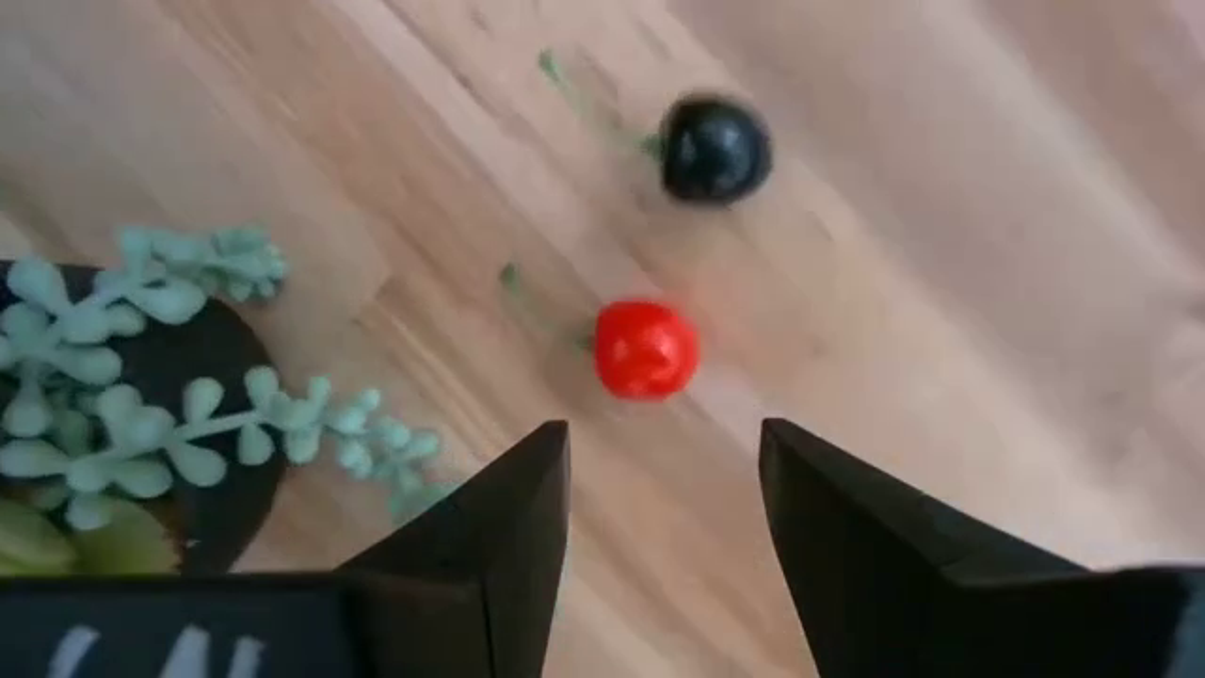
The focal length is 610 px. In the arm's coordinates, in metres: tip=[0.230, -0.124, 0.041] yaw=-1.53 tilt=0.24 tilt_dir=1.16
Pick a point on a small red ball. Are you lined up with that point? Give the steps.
Small red ball: pixel (646, 353)
Spot straight below the gripper: (693, 377)
Gap right in the image ≈ -0.011 m
Gap up in the image ≈ 0.006 m
Image right, in the arm's axes = (cos(yaw), sin(yaw)) = (cos(-1.53), sin(-1.53)) = (0.041, -0.999)
Image up, in the arm's axes = (-sin(yaw), cos(yaw)) = (0.999, 0.041)
Move = gap right × image right + gap up × image up = -0.011 × (0.041, -0.999) + 0.006 × (0.999, 0.041) = (0.006, 0.011) m
Goal = tip + move = (0.230, -0.124) + (0.006, 0.011) = (0.236, -0.113) m
Distance to move = √(0.006² + 0.011²) = 0.013 m
Lined up (within 0.02 m)? 0.013 < 0.02, so yes
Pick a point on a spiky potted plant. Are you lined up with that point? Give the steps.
Spiky potted plant: pixel (113, 407)
Spot straight below the gripper: (693, 377)
Gap right in the image ≈ -0.108 m
Gap up in the image ≈ 0.002 m
Image right, in the arm's axes = (cos(yaw), sin(yaw)) = (cos(-1.53), sin(-1.53)) = (0.041, -0.999)
Image up, in the arm's axes = (-sin(yaw), cos(yaw)) = (0.999, 0.041)
Move = gap right × image right + gap up × image up = -0.108 × (0.041, -0.999) + 0.002 × (0.999, 0.041) = (-0.002, 0.108) m
Goal = tip + move = (0.230, -0.124) + (-0.002, 0.108) = (0.228, -0.016) m
Distance to move = √((-0.002)² + 0.108²) = 0.108 m
Lined up (within 0.02 m)? 0.108 ≥ 0.02, so no
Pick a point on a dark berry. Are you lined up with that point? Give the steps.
Dark berry: pixel (716, 149)
Spot straight below the gripper: (693, 377)
Gap right in the image ≈ 0.003 m
Gap up in the image ≈ 0.051 m
Image right, in the arm's axes = (cos(yaw), sin(yaw)) = (cos(-1.53), sin(-1.53)) = (0.041, -0.999)
Image up, in the arm's axes = (-sin(yaw), cos(yaw)) = (0.999, 0.041)
Move = gap right × image right + gap up × image up = 0.003 × (0.041, -0.999) + 0.051 × (0.999, 0.041) = (0.051, -0.001) m
Goal = tip + move = (0.230, -0.124) + (0.051, -0.001) = (0.281, -0.125) m
Distance to move = √(0.051² + (-0.001)²) = 0.051 m
Lined up (within 0.02 m)? 0.051 ≥ 0.02, so no
